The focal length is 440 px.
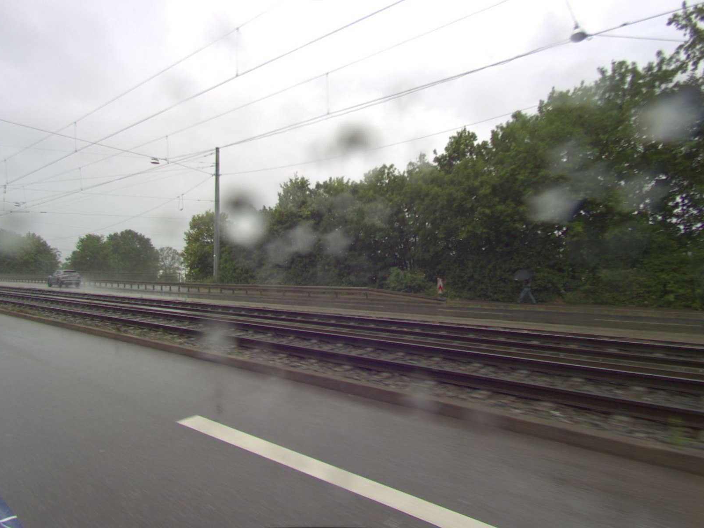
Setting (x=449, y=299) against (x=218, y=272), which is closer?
(x=449, y=299)

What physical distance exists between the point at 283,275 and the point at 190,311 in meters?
17.7

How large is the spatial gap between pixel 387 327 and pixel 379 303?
13.6 m

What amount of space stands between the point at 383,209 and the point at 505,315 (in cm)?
1015

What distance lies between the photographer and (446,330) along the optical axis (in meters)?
10.4

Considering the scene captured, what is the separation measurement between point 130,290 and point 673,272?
123 feet

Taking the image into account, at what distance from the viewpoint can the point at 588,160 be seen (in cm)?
2101

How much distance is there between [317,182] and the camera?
117 feet

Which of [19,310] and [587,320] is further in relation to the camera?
[587,320]

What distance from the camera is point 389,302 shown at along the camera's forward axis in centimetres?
2312

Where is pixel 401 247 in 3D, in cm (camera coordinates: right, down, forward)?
(332, -113, 3013)

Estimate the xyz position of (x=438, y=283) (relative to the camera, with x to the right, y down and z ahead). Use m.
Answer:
(5.29, 1.18, 27.64)

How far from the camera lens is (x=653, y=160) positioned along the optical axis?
86.2 feet

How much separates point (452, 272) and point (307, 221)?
11.4 m

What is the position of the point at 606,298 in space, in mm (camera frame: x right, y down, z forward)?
(11794, 1541, 21425)

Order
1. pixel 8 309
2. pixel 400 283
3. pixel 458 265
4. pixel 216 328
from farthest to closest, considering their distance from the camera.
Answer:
pixel 400 283 > pixel 458 265 > pixel 8 309 > pixel 216 328

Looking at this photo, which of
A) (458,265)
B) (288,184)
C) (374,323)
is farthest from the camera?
(288,184)

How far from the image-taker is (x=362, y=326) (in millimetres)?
10137

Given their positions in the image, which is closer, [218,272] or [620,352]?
[620,352]

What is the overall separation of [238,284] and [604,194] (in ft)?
83.0

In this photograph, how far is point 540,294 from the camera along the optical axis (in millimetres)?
22818

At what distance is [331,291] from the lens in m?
25.3

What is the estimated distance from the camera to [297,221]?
108ft
